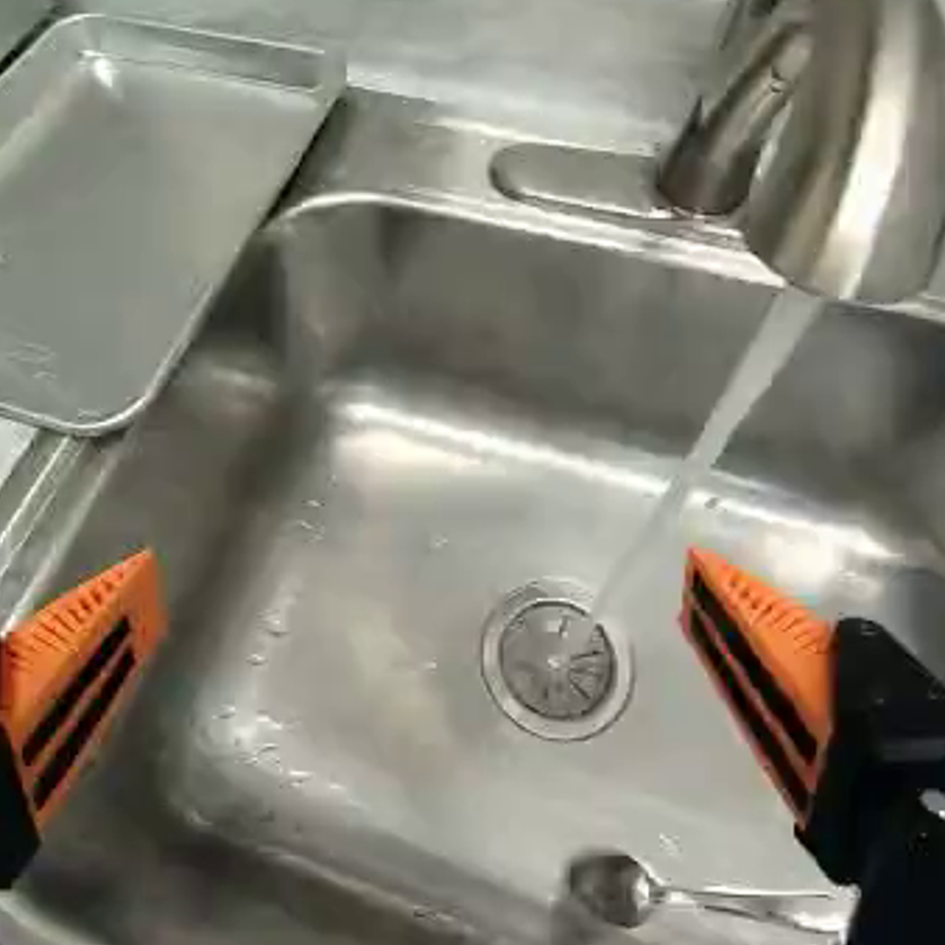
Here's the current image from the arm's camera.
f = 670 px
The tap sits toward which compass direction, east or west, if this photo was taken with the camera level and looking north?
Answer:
east
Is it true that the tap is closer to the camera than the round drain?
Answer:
yes
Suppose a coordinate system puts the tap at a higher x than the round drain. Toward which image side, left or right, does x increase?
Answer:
right
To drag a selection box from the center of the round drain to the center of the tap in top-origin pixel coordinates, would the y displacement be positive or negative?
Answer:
negative
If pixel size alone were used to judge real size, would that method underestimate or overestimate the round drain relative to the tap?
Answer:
underestimate
